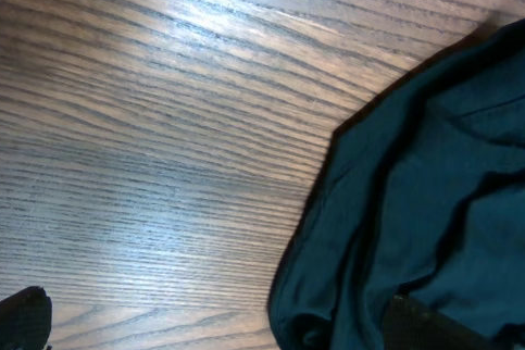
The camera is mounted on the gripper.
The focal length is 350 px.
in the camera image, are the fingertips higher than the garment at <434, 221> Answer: no
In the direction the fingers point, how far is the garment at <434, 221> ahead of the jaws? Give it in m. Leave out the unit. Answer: 0.097
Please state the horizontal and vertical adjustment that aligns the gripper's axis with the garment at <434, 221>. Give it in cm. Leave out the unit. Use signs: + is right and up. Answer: (12.2, -3.4)
